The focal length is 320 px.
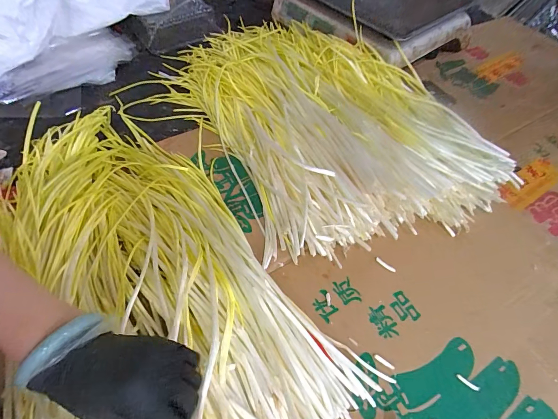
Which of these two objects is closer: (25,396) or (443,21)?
(25,396)

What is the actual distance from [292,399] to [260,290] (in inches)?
4.52

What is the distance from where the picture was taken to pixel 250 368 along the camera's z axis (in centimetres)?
32.1

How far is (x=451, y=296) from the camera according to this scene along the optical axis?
0.40 metres

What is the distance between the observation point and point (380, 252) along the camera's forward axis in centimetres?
42.0

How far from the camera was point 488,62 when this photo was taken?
2.123 ft

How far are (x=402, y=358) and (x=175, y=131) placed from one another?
48.6 cm

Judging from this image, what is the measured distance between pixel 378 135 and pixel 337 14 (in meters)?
0.28

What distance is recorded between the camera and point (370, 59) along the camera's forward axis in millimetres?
530

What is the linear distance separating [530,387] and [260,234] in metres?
0.35

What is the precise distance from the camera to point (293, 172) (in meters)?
0.43

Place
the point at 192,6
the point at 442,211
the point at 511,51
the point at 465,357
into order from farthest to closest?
the point at 192,6 > the point at 511,51 > the point at 442,211 > the point at 465,357

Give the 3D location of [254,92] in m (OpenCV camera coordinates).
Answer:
(-0.042, -0.198, 0.538)

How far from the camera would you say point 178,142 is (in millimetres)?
534

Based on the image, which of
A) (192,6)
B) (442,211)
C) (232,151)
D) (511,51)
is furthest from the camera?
(192,6)

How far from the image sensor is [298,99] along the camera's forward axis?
0.50 m

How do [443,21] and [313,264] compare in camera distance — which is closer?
[313,264]

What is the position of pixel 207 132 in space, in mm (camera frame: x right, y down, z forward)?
(-121, -130, 535)

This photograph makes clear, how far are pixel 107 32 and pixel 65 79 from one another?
14.0 centimetres

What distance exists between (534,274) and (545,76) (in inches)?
17.46

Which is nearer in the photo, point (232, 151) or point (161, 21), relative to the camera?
point (232, 151)

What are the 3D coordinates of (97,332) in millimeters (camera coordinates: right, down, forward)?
(-151, 102, 264)

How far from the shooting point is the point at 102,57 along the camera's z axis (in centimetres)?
63.8
